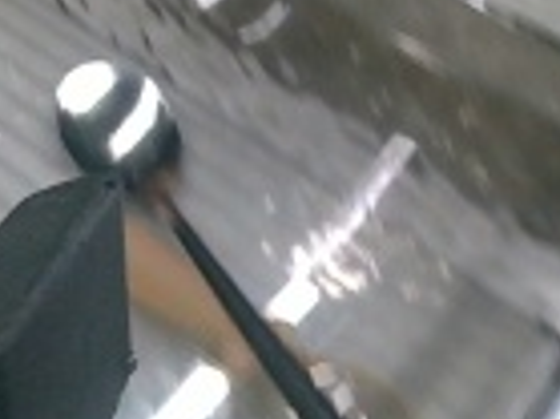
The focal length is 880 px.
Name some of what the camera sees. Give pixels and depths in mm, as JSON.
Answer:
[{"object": "spoon", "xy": [114, 118], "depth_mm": 269}]

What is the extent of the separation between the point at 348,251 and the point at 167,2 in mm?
94

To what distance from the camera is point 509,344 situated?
0.248 meters

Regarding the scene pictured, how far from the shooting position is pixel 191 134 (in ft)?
0.938

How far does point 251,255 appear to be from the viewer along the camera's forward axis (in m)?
0.262

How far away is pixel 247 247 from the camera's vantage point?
0.263 meters

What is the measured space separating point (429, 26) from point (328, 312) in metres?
0.085

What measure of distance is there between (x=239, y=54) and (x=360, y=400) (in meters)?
0.110

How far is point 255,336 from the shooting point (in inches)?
9.76

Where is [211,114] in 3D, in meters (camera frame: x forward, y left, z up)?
(0.290, 0.022, 0.032)

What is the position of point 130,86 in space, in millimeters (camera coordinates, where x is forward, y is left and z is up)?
(275, 46, 39)

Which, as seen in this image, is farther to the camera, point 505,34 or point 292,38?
point 292,38

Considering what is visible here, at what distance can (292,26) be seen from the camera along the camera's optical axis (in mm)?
240

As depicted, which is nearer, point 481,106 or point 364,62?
point 481,106

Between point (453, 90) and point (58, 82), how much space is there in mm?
147

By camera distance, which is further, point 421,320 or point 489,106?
point 421,320

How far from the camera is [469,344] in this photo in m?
0.247

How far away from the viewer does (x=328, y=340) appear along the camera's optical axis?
9.75 inches
